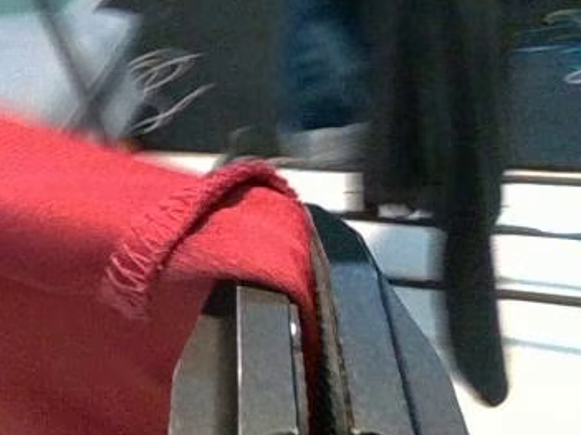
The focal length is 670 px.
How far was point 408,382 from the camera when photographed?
0.250ft

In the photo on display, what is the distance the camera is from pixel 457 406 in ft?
0.249

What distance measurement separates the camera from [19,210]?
0.103 m

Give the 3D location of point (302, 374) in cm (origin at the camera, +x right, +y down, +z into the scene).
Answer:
(0.1, 1.7, 7.5)

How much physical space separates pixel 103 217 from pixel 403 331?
0.146 feet

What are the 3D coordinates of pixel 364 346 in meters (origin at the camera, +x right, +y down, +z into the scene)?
(0.008, 0.014, 0.078)

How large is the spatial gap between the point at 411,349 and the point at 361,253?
0.014 metres

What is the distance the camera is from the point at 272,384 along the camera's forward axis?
73 mm

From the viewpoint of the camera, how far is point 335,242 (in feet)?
0.293

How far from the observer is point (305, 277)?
3.30 inches

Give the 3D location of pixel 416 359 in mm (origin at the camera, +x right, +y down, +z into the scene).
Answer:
(14, 16, 79)

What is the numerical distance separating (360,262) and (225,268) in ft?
0.056

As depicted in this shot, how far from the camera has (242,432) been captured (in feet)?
0.230

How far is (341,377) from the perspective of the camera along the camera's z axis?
7.5 cm

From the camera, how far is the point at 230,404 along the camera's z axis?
7.2 centimetres

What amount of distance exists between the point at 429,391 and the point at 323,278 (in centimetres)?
1.7
